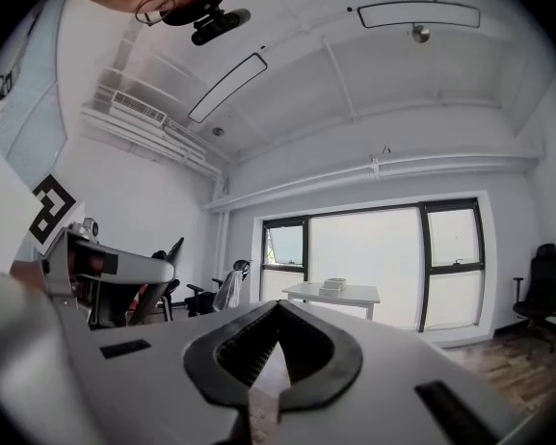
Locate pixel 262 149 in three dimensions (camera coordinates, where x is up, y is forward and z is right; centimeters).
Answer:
(145.3, 274.1, -30.7)

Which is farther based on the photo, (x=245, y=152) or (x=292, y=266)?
(x=245, y=152)

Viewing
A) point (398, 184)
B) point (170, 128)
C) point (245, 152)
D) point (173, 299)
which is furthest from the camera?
point (245, 152)

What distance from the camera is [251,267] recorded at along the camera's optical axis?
8.149 ft

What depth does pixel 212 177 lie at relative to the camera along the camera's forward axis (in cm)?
290.8

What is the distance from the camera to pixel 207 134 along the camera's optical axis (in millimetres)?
2477

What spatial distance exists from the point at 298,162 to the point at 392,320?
105.49 inches

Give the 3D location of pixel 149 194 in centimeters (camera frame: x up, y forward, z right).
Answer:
(54.0, 211.5, -230.6)

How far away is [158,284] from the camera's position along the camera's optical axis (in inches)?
4.75

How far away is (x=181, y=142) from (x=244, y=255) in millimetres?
2432

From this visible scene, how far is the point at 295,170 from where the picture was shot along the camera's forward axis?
7.239ft

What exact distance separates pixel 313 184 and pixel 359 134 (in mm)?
1044

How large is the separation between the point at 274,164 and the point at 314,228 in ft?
4.385

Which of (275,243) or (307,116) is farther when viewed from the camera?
(275,243)

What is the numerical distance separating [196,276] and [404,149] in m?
4.035

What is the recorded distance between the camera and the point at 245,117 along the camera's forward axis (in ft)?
7.023

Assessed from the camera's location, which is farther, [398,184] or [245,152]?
[245,152]

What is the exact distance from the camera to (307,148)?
85.41 inches

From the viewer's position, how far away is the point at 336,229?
2.125m

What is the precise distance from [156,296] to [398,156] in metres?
1.764

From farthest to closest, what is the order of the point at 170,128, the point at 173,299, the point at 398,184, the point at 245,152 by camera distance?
the point at 245,152 > the point at 173,299 > the point at 170,128 > the point at 398,184

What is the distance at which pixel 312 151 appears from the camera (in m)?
2.108

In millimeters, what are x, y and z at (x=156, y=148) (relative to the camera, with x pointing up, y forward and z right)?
(1290, 1934, -2072)
